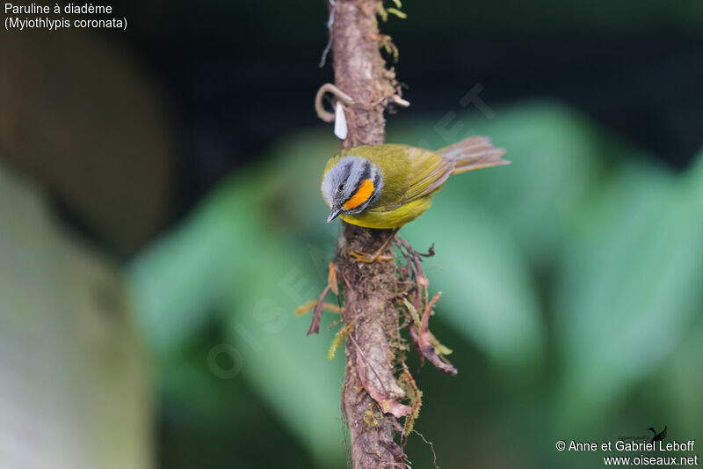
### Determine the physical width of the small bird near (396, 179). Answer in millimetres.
About 46 millimetres.

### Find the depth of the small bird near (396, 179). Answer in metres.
About 0.423 metres.

